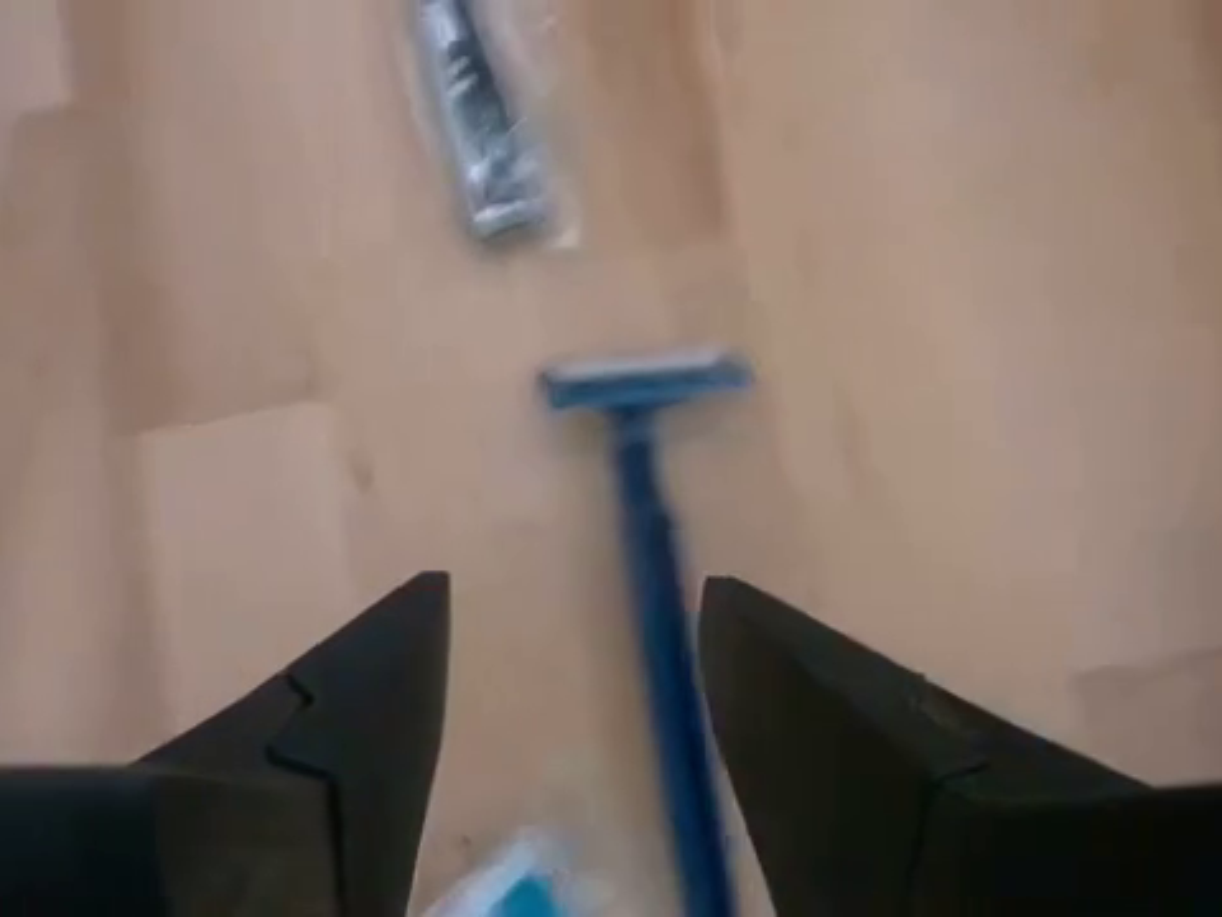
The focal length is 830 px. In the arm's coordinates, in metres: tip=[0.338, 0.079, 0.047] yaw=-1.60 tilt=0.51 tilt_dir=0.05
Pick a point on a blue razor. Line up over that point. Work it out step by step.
Blue razor: at (642, 546)
Spot straight below the gripper: (577, 597)
Offset right in the picture ≈ 0.013 m
Offset up in the picture ≈ 0.010 m
Picture right, in the arm's axes = (cos(yaw), sin(yaw)) = (cos(-1.60), sin(-1.60)) = (-0.029, -1.000)
Picture up, in the arm's axes = (-sin(yaw), cos(yaw)) = (1.000, -0.029)
Move = offset right · picture right + offset up · picture up = 0.013 · (-0.029, -1.000) + 0.010 · (1.000, -0.029) = (0.010, -0.013) m
Goal = tip + move = (0.338, 0.079) + (0.010, -0.013) = (0.348, 0.066) m
Distance to move = √(0.010² + (-0.013)²) = 0.016 m
Lined up to begin with (within 0.02 m)? 0.016 < 0.02, so yes
